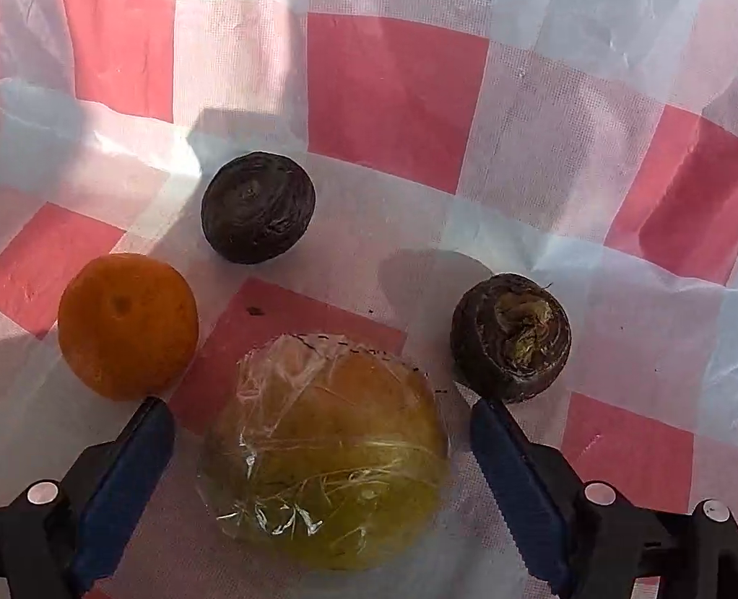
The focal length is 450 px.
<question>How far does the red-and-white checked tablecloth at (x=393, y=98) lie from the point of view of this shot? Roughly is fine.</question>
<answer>The depth is 5 inches.</answer>
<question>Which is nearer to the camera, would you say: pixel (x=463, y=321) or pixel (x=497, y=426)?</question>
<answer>Looks like pixel (x=497, y=426).</answer>
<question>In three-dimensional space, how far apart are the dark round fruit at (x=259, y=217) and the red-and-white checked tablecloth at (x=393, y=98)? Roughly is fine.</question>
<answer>Just about 2 inches.</answer>
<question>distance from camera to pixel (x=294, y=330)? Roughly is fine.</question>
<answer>Maybe 5 inches.</answer>
